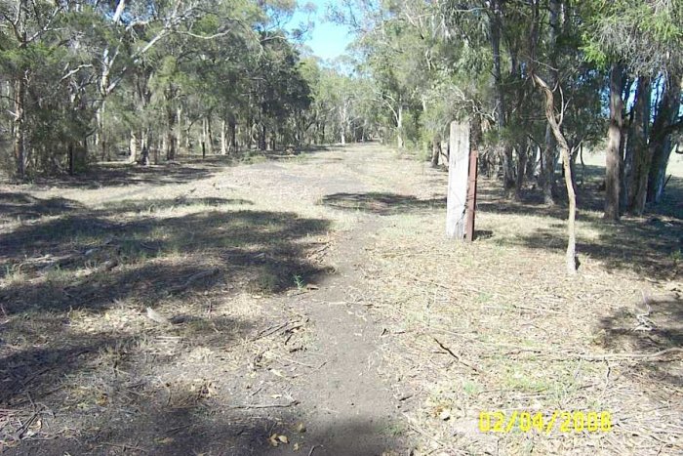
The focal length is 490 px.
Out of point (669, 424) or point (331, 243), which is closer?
point (669, 424)

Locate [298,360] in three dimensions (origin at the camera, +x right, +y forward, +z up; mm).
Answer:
(-371, 4188, -1135)

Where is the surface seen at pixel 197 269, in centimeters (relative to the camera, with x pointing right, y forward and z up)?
(-194, 662, -55)

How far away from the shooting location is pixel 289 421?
11.0 feet

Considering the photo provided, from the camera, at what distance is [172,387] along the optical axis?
3730 millimetres

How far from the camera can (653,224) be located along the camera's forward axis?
492 inches

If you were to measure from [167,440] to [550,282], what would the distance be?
512 centimetres

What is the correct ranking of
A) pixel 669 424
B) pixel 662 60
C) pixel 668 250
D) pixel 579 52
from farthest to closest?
pixel 579 52 > pixel 668 250 > pixel 662 60 > pixel 669 424

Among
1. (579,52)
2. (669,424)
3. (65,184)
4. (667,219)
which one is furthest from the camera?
(65,184)

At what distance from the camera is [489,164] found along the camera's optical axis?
27703mm

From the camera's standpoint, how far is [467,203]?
848 cm

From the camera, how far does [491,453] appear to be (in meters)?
3.04

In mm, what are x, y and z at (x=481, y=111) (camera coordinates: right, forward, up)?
(4152, 14523, 3443)

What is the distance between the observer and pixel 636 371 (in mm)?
4012

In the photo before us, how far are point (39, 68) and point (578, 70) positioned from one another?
683 inches

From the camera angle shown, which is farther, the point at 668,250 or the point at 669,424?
the point at 668,250

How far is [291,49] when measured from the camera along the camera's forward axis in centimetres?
4350

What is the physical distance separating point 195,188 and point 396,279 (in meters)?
12.0

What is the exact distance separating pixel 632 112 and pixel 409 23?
10.4 metres

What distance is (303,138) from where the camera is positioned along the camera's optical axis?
75688 mm

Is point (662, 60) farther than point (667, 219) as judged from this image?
No

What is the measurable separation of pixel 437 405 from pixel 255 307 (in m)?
2.48

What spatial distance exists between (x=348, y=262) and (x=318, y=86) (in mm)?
60347
